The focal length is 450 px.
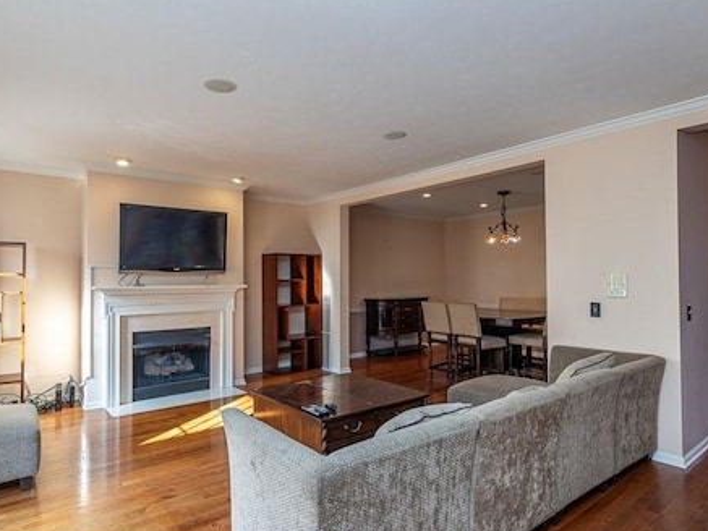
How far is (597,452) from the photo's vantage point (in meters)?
2.69

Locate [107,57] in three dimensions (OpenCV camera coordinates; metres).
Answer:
(-1.34, -1.13, 2.47)

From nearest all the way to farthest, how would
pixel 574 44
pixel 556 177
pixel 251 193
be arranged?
pixel 574 44 < pixel 556 177 < pixel 251 193

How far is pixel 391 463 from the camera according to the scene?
1645mm

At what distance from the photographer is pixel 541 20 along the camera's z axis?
214 cm

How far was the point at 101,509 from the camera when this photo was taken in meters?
2.68

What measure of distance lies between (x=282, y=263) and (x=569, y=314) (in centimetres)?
415

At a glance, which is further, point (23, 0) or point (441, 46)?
point (441, 46)

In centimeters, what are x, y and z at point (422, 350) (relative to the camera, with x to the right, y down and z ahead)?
(123, 155, 817)

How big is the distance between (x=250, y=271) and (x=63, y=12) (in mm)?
4569

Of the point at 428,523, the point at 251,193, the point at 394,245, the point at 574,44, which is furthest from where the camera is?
the point at 394,245

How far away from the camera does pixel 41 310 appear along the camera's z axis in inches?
193

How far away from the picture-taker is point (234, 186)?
5753 millimetres

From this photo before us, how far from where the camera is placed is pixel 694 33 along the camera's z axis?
226 cm

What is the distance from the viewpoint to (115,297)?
4.88 meters

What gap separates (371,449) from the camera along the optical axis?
64.5 inches

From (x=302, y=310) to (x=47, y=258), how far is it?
129 inches

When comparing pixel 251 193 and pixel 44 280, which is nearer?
pixel 44 280

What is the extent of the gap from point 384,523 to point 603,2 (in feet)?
7.70

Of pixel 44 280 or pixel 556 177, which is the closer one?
pixel 556 177

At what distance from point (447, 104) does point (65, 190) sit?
4.38m

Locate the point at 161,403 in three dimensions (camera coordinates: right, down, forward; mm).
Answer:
(-2115, 1523, 4906)

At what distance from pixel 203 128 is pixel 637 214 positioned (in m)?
3.43
